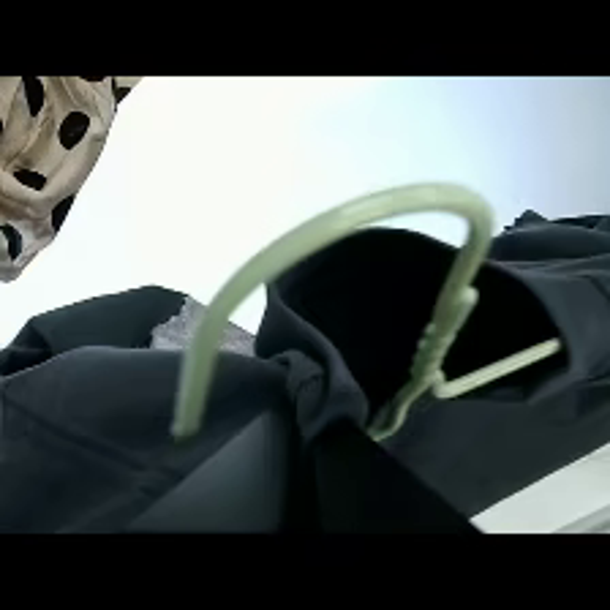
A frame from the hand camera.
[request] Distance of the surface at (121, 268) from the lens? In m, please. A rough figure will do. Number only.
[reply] 0.50
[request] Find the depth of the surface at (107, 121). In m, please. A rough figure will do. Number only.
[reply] 0.47
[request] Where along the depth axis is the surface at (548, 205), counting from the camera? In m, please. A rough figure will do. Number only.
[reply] 0.59
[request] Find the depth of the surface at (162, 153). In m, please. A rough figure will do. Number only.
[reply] 0.52
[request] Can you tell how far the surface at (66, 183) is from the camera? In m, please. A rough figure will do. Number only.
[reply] 0.46
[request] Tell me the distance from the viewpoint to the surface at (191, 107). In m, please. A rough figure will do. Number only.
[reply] 0.52
